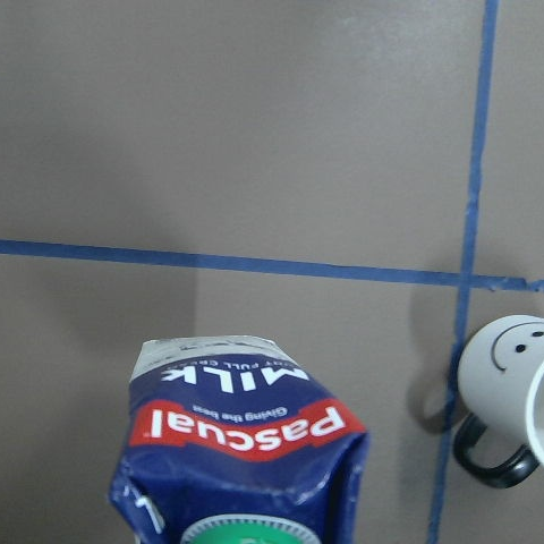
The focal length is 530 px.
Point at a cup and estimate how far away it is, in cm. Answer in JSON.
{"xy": [515, 362], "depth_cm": 33.6}
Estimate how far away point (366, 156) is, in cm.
38.2
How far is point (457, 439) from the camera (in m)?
0.390
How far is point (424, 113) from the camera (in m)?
0.383
